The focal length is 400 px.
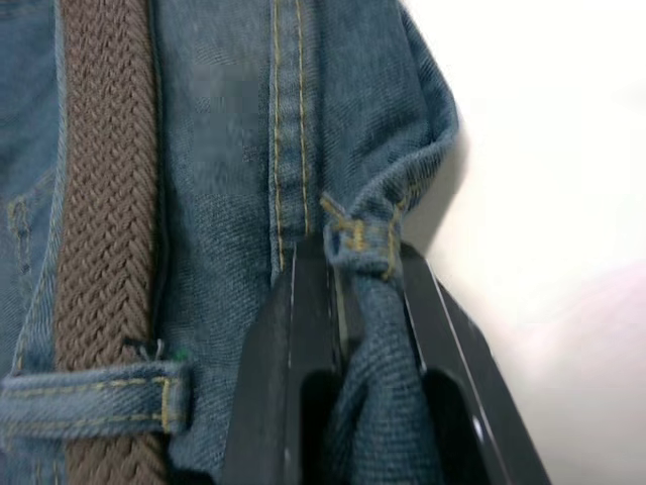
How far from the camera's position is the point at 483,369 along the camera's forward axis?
0.058m

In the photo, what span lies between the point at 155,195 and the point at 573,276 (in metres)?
0.099

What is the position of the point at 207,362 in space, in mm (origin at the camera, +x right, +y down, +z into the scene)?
(-24, 26, 85)

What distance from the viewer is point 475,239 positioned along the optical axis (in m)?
0.089

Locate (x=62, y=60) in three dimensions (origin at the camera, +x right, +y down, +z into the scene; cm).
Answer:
(-7.9, -5.6, 12.1)

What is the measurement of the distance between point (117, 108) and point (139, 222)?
0.126ft

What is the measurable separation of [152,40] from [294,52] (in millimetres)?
46

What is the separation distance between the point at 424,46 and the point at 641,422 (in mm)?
93

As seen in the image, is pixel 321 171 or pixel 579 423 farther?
pixel 321 171

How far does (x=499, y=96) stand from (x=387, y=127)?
0.092ft

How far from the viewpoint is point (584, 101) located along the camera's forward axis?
0.290 feet

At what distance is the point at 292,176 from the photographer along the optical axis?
3.86 inches

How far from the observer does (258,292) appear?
0.090 m

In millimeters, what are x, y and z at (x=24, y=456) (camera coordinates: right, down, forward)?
(-65, 47, 86)

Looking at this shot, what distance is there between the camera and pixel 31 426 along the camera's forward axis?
0.267ft

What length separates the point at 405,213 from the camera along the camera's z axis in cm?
8.9

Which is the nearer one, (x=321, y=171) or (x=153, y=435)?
(x=153, y=435)

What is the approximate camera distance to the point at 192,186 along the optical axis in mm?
101

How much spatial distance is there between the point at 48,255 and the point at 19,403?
3.5cm

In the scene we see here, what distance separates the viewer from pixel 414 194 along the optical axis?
0.088m
